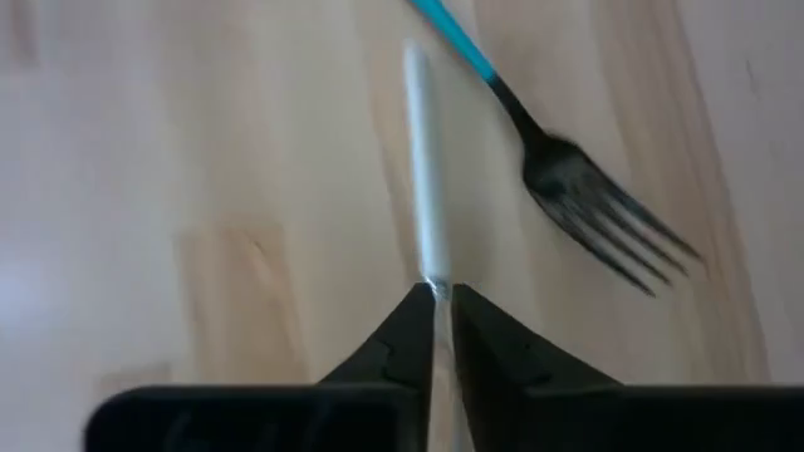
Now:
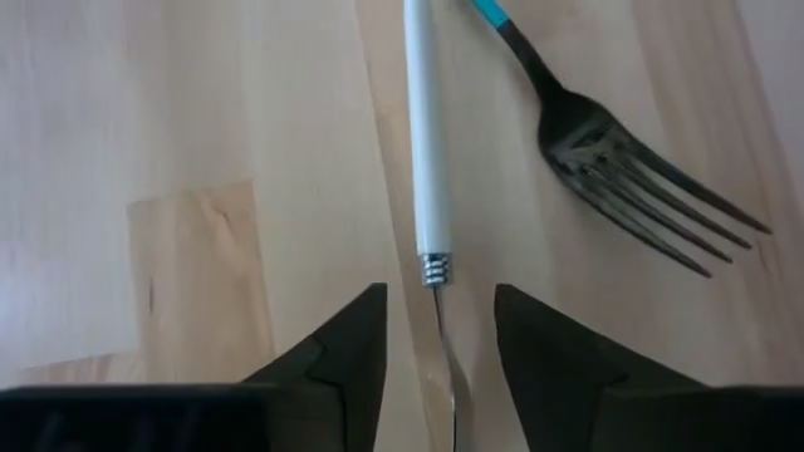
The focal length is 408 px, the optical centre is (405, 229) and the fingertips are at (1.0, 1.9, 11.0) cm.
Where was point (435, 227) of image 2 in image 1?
[438, 258]
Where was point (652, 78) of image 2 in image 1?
[619, 120]
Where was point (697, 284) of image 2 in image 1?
[646, 302]
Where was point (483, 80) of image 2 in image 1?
[473, 119]
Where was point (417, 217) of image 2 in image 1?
[420, 246]
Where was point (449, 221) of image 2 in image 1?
[449, 253]
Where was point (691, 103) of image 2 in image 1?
[650, 142]
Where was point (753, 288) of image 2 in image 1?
[689, 306]
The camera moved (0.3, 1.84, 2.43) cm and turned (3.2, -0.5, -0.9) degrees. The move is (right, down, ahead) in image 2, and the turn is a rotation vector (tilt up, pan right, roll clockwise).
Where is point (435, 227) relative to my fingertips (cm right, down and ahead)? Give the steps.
Same point in image 1: (438, 258)
Lens distortion: small
Corrected for the turn = (438, 258) rotated by (-3.2, 0.5, 0.9) degrees = (441, 282)
Parallax in y = 282 - 227 = 55 px
Pixels from centre = 282 - 229 = 53 px
Depth = (focal length × move down - pixels from centre × move ahead) / parallax = (408 × 1.84 - 53 × 2.43) / 55 = (750.72 - 128.79) / 55 = 621.93 / 55 = 11.3 cm
Right of the camera = (x - centre x) × depth / focal length = (435 - 405) × 11.3 / 408 = 0.8 cm
Down from the camera = (y - centre y) × depth / focal length = (227 - 229) × 11.3 / 408 = -0.1 cm
Offset = (right, down, depth) - fingertips = (0.8, -0.1, 11.3) - (1.0, 1.9, 11.0) = (-0.2, -2.0, 0.3) cm
Between the fingers? maybe
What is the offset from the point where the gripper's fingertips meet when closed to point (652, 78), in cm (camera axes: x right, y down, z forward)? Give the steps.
Same point in image 1: (619, 120)
Lens distortion: small
Corrected for the turn = (619, 120) rotated by (-3.2, 0.5, 0.9) degrees = (622, 147)
Parallax in y = 147 - 78 = 69 px
Pixels from centre = 147 - 229 = -82 px
Depth = (focal length × move down - pixels from centre × move ahead) / parallax = (408 × 1.84 - (-82) × 2.43) / 69 = (750.72 - (-199.26)) / 69 = 949.98 / 69 = 13.8 cm
Right of the camera ≈ 8.5 cm
Down from the camera ≈ -5.2 cm
Offset = (right, down, depth) - fingertips = (8.5, -5.2, 13.8) - (1.0, 1.9, 11.0) = (7.5, -7.1, 2.8) cm
Between the fingers? no
